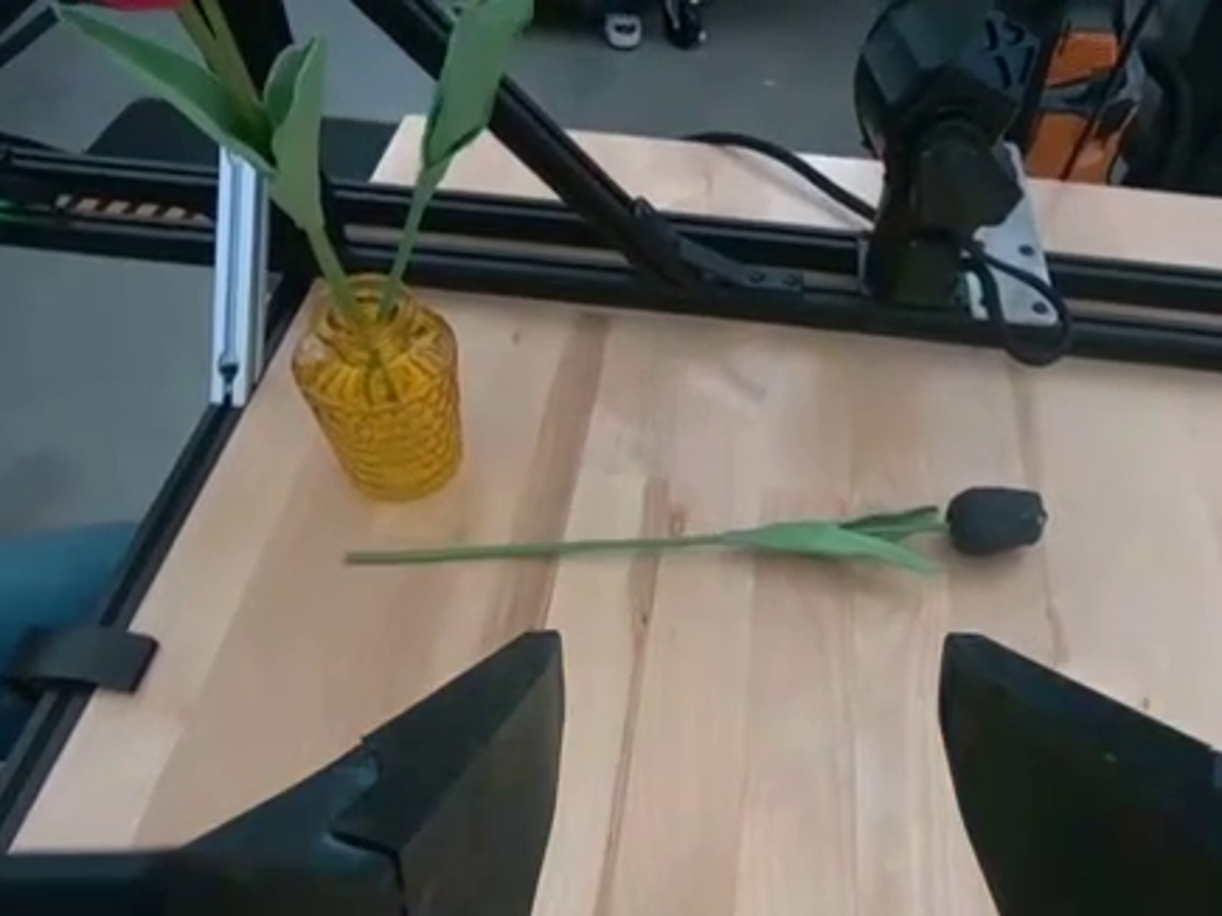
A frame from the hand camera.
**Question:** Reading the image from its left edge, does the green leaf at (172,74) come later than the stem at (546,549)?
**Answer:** no

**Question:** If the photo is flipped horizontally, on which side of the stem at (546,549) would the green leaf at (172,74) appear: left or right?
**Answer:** right

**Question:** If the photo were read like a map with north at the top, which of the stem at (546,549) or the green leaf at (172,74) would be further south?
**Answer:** the stem

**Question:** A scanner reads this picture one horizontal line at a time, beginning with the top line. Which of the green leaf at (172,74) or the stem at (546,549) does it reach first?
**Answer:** the green leaf

